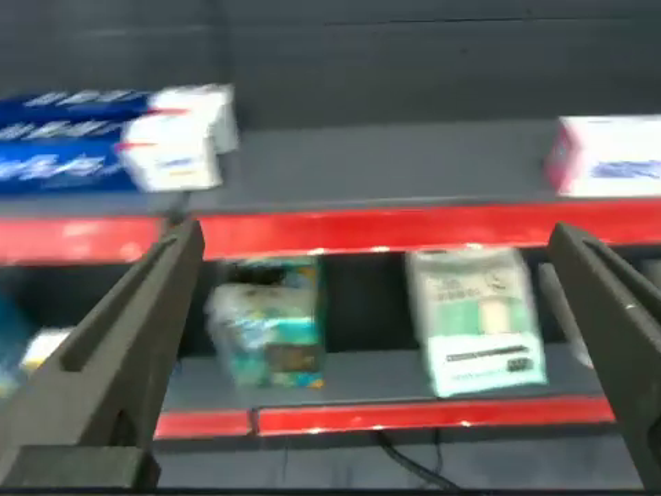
depth check: the spot at (434, 274) beyond the spot at (281, 448)?
no
How much more distant from the viewpoint is the spot at (280, 323) than the spot at (484, 166)? Answer in a sentence.
Depth difference is 142 millimetres.
Checking: how far is the spot at (6, 192) from my camera right now? Tell me briefly.
Maybe 424 millimetres.
How far back from the lens is the spot at (248, 252)? Tell me briefly.
Close to 417 millimetres.
